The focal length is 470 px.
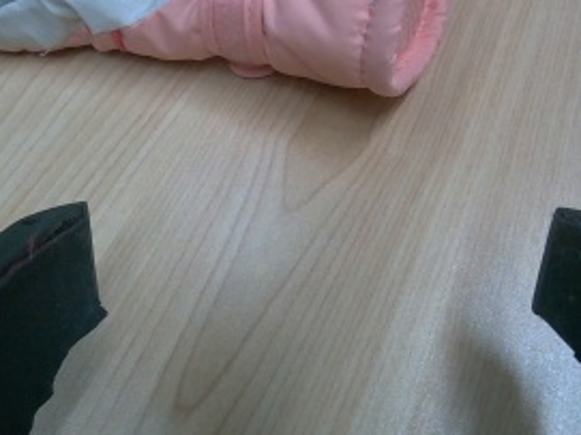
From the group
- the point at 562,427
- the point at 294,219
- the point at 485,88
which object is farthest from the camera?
the point at 485,88

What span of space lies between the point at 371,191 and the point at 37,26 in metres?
0.137

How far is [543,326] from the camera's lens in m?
0.110

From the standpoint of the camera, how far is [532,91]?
15.0cm

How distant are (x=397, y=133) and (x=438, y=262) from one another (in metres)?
0.044

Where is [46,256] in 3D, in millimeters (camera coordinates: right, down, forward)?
(-39, 6, 72)

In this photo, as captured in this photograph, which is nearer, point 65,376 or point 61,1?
point 65,376

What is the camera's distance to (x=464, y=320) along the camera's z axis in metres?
0.112

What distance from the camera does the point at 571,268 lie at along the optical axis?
0.082 m

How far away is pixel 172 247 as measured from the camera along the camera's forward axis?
0.423 ft

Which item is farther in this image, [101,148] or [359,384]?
[101,148]

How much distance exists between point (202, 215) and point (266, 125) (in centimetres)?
3.8

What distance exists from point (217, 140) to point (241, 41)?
3.2cm

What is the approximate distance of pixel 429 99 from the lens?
151 millimetres

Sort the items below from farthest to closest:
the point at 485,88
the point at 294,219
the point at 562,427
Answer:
1. the point at 485,88
2. the point at 294,219
3. the point at 562,427

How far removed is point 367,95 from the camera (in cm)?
15.4

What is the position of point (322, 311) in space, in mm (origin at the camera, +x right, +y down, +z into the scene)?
(8, 23, 116)

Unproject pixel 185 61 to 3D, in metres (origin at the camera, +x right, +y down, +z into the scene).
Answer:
(-0.039, -0.059, 0.171)

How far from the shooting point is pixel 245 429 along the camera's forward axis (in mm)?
103

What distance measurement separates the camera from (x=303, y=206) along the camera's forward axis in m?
0.133

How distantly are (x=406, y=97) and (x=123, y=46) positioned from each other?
103 mm

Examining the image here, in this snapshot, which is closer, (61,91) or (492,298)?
(492,298)

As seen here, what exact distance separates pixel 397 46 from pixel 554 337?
8.3 centimetres
